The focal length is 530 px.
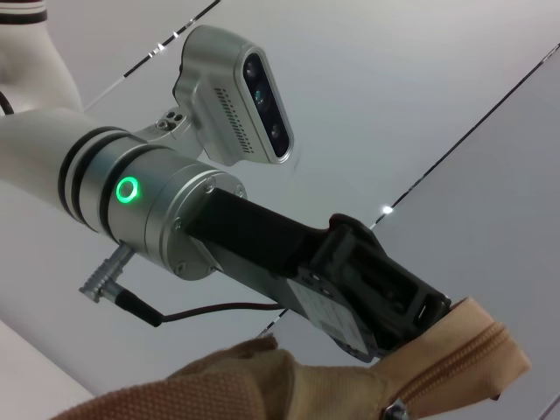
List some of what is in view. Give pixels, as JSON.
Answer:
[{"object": "zipper", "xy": [460, 357]}, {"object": "silver slider", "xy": [395, 409]}]

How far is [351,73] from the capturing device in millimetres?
800
